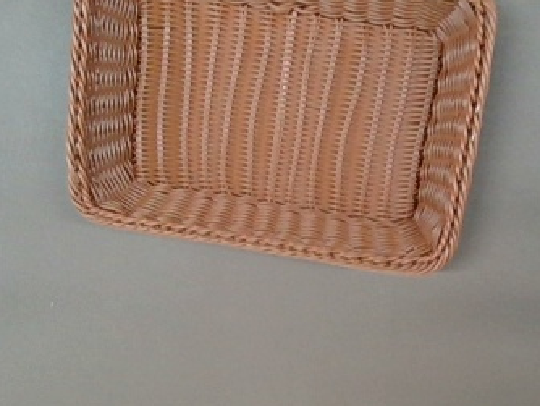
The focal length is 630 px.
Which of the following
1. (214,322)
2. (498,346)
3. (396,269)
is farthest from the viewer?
(214,322)

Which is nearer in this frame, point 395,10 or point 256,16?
point 395,10

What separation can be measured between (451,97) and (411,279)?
0.17 meters

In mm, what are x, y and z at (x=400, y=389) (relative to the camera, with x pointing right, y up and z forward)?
(132, -189, 611)

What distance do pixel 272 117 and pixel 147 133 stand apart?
12.0 cm

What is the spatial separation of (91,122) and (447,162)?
31.4 cm

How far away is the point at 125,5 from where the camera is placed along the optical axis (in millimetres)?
595

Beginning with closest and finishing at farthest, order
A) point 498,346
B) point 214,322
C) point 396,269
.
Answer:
1. point 396,269
2. point 498,346
3. point 214,322

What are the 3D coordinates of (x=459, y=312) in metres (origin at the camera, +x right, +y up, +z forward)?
(0.187, -0.108, 0.593)

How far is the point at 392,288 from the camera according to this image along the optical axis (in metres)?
0.60

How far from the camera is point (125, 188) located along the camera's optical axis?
2.014 feet

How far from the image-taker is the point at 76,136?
1.879 feet

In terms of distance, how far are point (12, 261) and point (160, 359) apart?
18.0cm

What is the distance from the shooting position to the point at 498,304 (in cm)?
58.5

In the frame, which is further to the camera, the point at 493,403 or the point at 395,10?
the point at 493,403

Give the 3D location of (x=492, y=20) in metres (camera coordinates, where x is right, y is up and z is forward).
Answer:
(0.178, 0.145, 0.502)

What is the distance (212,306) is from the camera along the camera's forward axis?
0.63 metres

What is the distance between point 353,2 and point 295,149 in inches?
5.46

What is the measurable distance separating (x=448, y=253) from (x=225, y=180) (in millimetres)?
223

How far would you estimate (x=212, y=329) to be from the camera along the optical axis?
2.087 ft

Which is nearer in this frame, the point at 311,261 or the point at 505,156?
the point at 505,156

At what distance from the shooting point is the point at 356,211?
1.966 feet

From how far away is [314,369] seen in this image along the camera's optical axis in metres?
0.62
